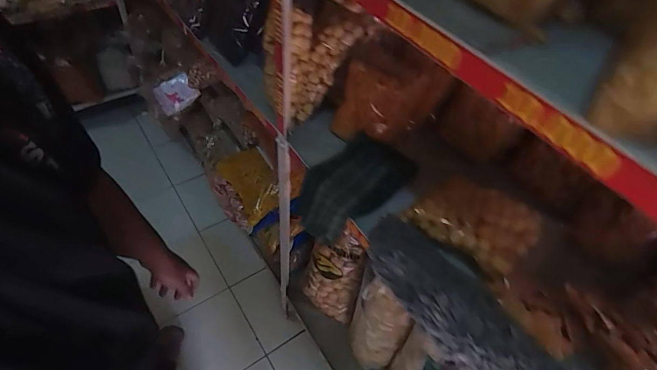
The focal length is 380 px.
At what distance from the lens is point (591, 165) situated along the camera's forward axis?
0.264 metres

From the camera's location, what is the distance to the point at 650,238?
57.6 centimetres

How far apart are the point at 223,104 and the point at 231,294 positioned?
0.724 m

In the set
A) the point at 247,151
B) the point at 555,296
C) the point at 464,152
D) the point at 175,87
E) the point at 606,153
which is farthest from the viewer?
the point at 175,87

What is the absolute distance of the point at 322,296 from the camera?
3.720 ft

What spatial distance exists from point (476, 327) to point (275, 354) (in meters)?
1.034

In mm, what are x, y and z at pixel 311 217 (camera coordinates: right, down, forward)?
(-28, 53, 635)

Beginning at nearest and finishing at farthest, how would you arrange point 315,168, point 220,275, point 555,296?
point 555,296, point 315,168, point 220,275

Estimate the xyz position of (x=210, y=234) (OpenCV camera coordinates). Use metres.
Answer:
(-0.491, 0.207, 1.586)

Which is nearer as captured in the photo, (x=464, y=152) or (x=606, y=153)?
(x=606, y=153)

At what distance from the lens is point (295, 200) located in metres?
1.014

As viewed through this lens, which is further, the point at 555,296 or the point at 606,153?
the point at 555,296

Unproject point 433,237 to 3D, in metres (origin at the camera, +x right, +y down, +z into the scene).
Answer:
(0.158, 0.078, 0.576)

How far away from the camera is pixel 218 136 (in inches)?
46.84

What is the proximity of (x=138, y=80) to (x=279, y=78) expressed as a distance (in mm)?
1426

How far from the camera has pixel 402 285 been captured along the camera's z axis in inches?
20.69

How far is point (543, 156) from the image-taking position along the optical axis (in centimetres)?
66.1

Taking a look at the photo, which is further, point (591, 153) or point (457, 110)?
point (457, 110)

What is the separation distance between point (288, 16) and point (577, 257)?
549mm

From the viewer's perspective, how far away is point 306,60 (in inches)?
27.40

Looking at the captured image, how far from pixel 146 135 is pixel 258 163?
1.033 meters

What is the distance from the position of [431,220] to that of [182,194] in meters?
1.374

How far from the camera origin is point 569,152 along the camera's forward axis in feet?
0.893
